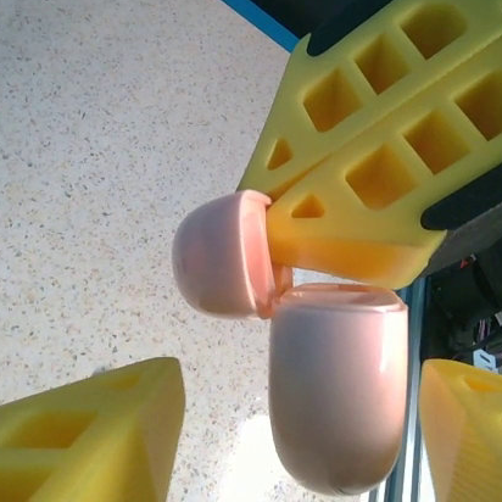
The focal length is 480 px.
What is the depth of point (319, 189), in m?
0.09
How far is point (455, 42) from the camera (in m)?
0.09
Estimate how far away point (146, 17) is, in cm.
53.8
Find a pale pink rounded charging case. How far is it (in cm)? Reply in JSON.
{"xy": [339, 344], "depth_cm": 6.1}
